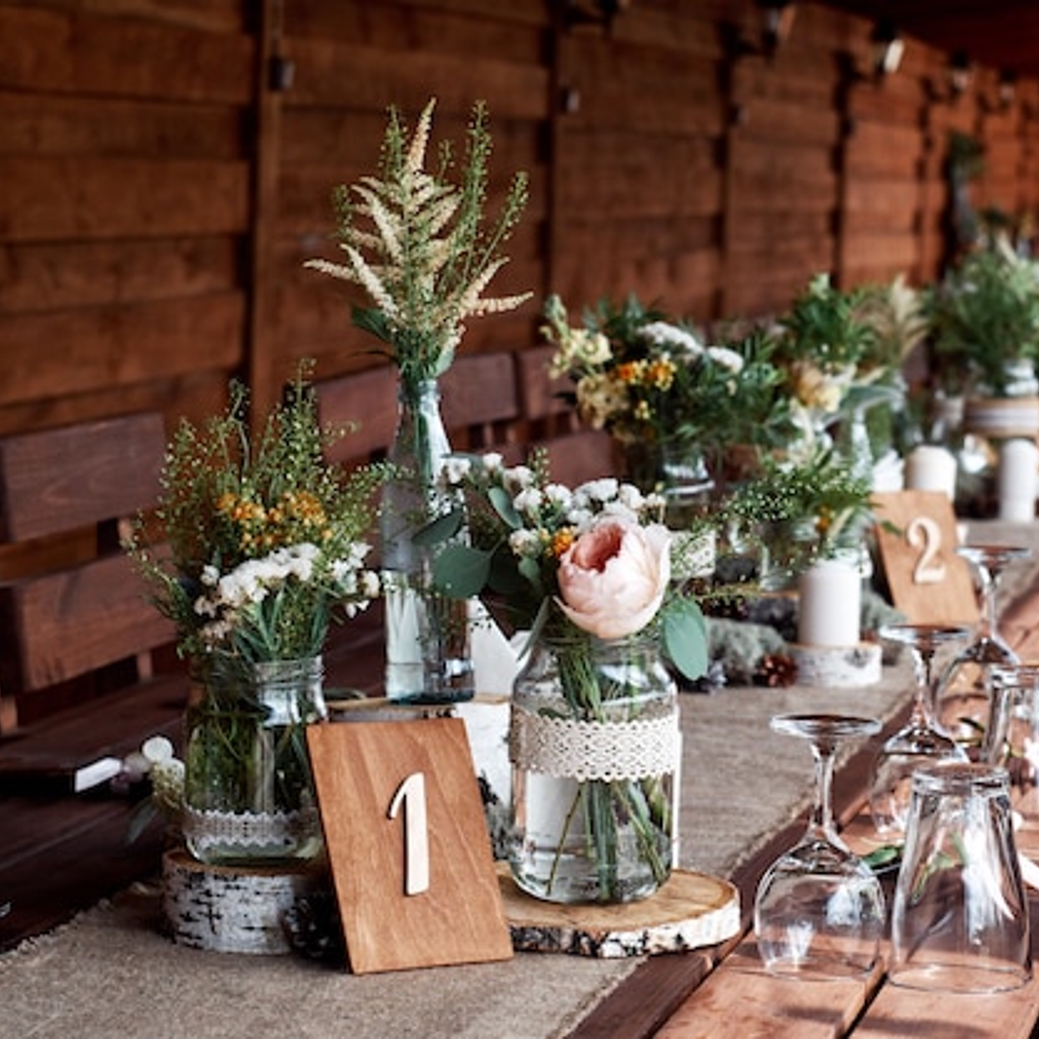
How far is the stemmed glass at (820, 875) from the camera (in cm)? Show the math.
Edges: (818, 714), (818, 978)
Real size ≈ 18.9 cm
Size in the image = 978 − 714 = 264 px
Focal length ≈ 2490 px
Depth = focal length × real size ÷ size in the image = 2490 × 18.9 ÷ 264 = 178.3 cm
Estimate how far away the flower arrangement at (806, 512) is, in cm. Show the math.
Edges: (769, 568), (865, 475)
Real size ≈ 15.9 cm
Size in the image = √((865 − 769)² + (568 − 475)²) = 134 px
Depth = focal length × real size ÷ size in the image = 2490 × 15.9 ÷ 134 = 295.5 cm
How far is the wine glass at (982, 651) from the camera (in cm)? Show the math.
Edges: (1001, 544), (966, 751)
Real size ≈ 21.7 cm
Size in the image = √((1001 − 966)² + (751 − 544)²) = 210 px
Depth = focal length × real size ÷ size in the image = 2490 × 21.7 ÷ 210 = 257.3 cm
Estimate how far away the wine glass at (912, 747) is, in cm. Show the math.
Edges: (917, 623), (899, 843)
Real size ≈ 19.6 cm
Size in the image = √((917 − 899)² + (843 − 623)²) = 221 px
Depth = focal length × real size ÷ size in the image = 2490 × 19.6 ÷ 221 = 220.8 cm
